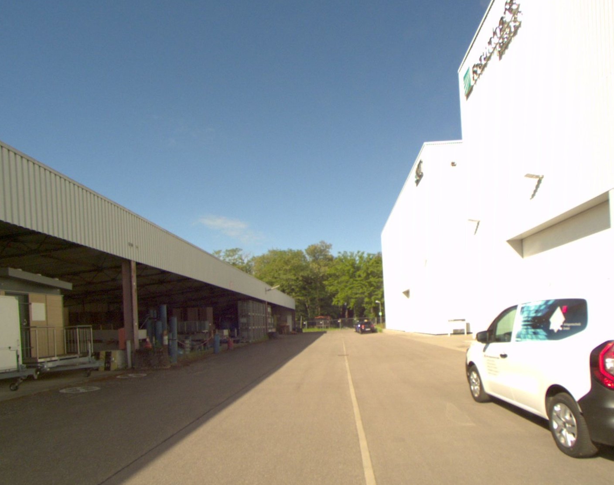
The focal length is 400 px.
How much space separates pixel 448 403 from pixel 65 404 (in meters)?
8.13

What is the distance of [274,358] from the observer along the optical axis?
1776cm

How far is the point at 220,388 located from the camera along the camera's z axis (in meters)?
9.86

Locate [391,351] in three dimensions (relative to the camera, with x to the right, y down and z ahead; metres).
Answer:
(4.44, 5.64, 19.78)

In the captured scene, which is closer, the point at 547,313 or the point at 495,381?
the point at 547,313

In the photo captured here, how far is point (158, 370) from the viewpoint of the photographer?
1333cm

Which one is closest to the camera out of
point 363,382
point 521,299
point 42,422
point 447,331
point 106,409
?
point 42,422

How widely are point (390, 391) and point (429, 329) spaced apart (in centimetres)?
2322

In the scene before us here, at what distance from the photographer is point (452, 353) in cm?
1607

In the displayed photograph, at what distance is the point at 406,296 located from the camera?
42986mm

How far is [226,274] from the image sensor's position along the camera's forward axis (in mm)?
26291

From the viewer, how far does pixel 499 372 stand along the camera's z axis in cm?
509

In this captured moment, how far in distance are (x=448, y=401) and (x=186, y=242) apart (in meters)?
15.6

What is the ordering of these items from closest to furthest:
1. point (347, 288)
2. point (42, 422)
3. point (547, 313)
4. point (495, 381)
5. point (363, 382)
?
point (547, 313) → point (495, 381) → point (42, 422) → point (363, 382) → point (347, 288)

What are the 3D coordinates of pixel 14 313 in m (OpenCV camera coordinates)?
(-7.51, 1.88, 10.48)

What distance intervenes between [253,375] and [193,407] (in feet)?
15.5

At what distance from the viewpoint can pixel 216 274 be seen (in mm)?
24054

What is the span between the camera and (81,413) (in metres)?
7.50

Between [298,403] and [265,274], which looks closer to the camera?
[298,403]

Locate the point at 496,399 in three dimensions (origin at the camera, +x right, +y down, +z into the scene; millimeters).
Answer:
(2711, 2216, 5198)

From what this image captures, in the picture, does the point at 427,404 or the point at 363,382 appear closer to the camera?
the point at 427,404

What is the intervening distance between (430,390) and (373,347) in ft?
48.8

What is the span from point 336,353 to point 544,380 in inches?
684
